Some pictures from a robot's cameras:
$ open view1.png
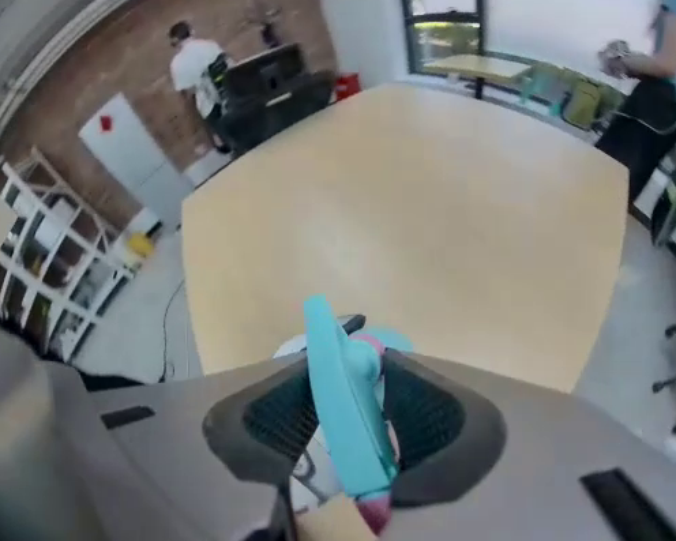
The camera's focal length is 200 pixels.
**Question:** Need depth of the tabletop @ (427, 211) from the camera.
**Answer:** about 32.4 centimeters

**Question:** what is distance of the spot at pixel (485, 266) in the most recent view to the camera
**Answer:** about 25.3 centimeters

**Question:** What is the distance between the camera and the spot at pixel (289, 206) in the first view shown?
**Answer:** about 42.9 centimeters

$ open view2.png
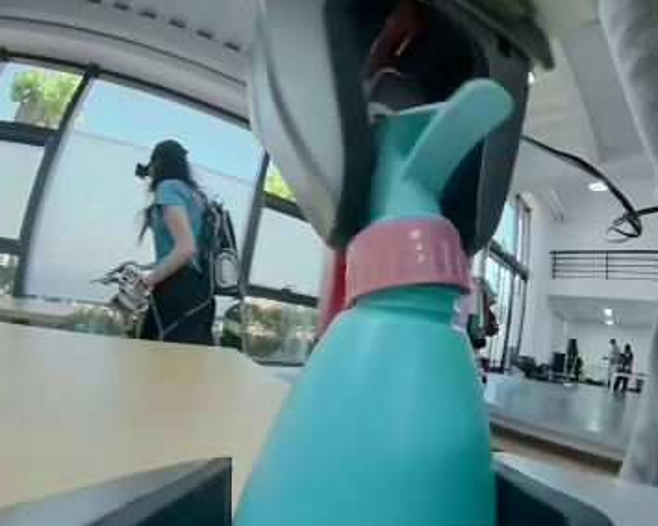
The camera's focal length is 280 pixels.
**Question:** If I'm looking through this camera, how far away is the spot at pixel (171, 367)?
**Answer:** about 48.2 centimeters

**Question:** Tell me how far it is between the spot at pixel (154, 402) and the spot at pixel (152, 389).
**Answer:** about 5.5 centimeters

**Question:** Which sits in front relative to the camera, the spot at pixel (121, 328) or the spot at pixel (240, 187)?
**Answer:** the spot at pixel (121, 328)

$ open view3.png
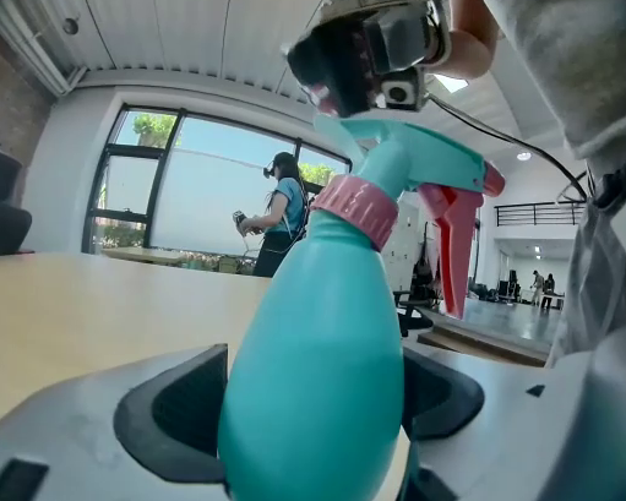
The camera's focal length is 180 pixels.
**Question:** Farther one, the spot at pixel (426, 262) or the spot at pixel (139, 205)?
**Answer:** the spot at pixel (426, 262)

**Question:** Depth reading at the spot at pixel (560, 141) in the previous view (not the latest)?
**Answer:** about 217.7 centimeters

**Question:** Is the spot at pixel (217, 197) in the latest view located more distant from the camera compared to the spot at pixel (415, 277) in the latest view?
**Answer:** no

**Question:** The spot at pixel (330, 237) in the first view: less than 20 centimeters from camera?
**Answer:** no

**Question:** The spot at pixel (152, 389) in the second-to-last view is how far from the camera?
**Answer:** about 34.4 centimeters

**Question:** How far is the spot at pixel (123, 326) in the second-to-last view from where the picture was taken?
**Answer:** about 187.7 centimeters

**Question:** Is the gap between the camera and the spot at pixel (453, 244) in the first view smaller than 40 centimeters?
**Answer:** yes

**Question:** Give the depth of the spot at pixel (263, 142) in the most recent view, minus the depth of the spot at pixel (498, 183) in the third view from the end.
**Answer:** 209.8 centimeters

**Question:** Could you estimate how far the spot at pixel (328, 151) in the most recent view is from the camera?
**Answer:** about 279.8 centimeters

